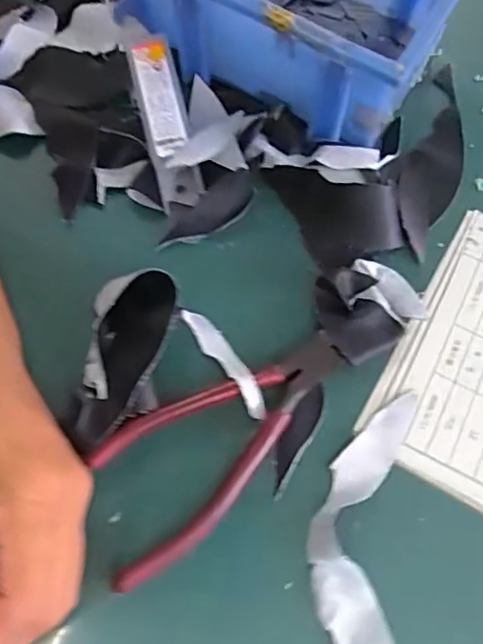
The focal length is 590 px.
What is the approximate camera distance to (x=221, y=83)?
1.153 feet

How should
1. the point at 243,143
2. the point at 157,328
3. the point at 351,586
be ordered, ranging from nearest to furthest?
1. the point at 351,586
2. the point at 157,328
3. the point at 243,143

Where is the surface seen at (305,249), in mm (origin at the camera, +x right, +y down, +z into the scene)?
(35, -40, 322)

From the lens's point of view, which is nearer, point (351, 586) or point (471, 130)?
point (351, 586)

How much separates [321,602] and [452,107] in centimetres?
28.7

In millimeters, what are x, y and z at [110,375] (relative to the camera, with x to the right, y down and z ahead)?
(-63, 26, 291)

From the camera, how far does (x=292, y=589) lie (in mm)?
266

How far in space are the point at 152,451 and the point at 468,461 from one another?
0.491 ft

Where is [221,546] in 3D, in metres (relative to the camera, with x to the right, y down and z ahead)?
(-0.009, 0.102, 0.276)

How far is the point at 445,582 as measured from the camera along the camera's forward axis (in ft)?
0.878

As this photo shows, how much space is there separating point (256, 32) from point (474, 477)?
0.807ft

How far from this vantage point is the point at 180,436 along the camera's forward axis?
0.282 meters

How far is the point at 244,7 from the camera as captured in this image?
28.6 centimetres

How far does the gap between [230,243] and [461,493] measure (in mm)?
171

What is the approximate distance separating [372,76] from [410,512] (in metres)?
0.206

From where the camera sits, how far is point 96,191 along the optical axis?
33.1cm

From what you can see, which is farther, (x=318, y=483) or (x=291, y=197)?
(x=291, y=197)

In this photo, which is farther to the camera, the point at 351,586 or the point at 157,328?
the point at 157,328

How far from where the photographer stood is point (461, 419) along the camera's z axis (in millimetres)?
290

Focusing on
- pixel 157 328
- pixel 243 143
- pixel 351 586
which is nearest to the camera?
pixel 351 586

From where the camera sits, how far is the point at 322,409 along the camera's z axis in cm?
28.9

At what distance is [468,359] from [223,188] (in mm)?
157

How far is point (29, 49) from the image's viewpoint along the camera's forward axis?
0.361 metres
